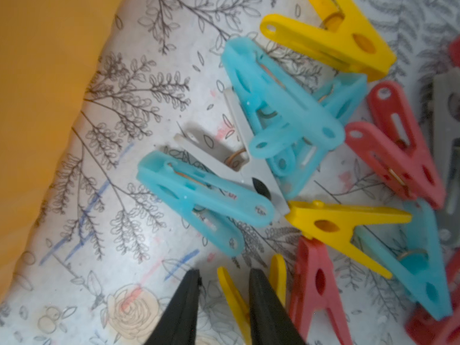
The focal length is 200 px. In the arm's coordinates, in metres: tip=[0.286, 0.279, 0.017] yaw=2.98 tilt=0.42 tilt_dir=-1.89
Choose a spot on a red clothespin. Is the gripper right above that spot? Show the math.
Red clothespin: at (401, 162)
Spot straight below the gripper: (224, 280)
Error right in the picture ≈ 0.069 m
Error up in the picture ≈ 0.053 m
Picture right, in the arm's axes = (cos(yaw), sin(yaw)) = (cos(2.98), sin(2.98)) = (-0.987, 0.161)
Picture up, in the arm's axes = (-sin(yaw), cos(yaw)) = (-0.161, -0.987)
Move = error right * picture right + error up * picture up = 0.069 * (-0.987, 0.161) + 0.053 * (-0.161, -0.987) = (-0.077, -0.041) m
New position = tip + move = (0.286, 0.279) + (-0.077, -0.041) = (0.209, 0.238) m
Distance to move = sqrt((-0.077)^2 + (-0.041)^2) = 0.087 m
Lined up (within 0.02 m)? 0.087 >= 0.02, so no
